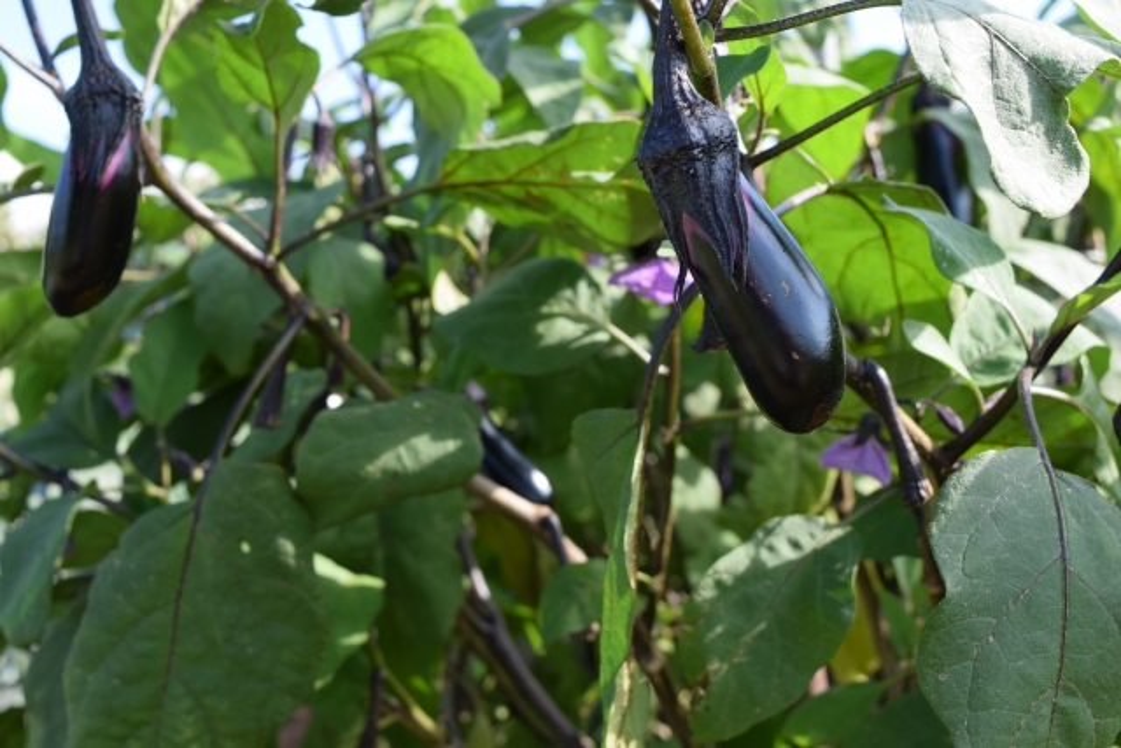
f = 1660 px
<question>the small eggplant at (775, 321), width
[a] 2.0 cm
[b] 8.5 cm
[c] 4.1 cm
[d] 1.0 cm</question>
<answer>c</answer>
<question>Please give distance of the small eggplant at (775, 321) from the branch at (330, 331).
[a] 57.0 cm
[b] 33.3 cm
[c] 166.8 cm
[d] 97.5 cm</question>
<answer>b</answer>
